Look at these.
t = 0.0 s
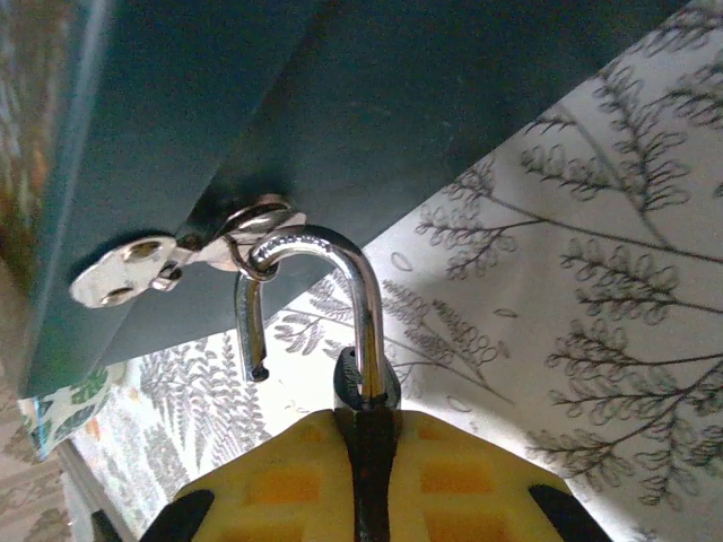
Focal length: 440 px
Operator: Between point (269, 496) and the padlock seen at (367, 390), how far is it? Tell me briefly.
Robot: Around 2.4cm, point to point.
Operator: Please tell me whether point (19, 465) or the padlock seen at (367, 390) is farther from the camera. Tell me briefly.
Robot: That's point (19, 465).
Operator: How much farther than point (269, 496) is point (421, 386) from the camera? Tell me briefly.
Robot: By about 4.4cm.
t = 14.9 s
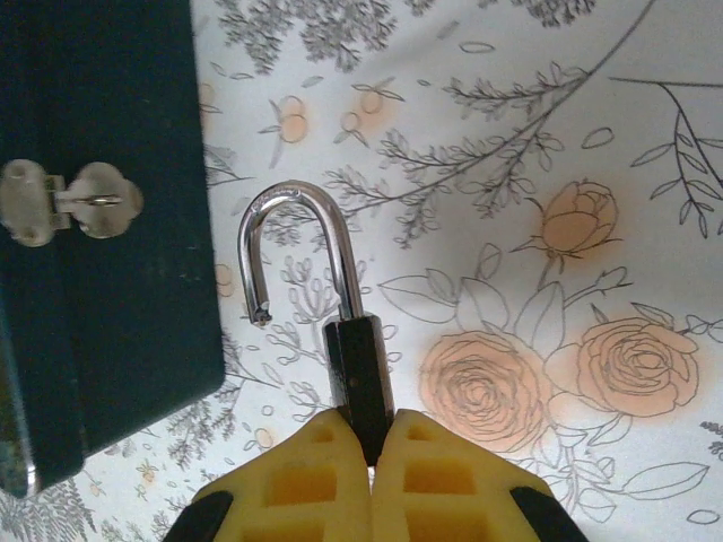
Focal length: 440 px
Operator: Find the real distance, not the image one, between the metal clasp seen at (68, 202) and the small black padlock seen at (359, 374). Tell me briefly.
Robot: 10.1cm or so.
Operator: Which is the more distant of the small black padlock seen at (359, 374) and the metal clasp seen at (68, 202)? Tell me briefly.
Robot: It's the metal clasp.
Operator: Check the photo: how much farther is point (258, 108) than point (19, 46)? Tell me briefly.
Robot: About 4.0cm further away.
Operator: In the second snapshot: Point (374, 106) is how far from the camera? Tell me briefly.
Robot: Looks like 13.2cm.
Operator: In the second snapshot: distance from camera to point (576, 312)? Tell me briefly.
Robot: Around 11.4cm.
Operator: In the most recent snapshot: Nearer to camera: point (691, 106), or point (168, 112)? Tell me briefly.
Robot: point (691, 106)
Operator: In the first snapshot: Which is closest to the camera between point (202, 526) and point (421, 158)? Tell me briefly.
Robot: Point (202, 526), by the look of it.
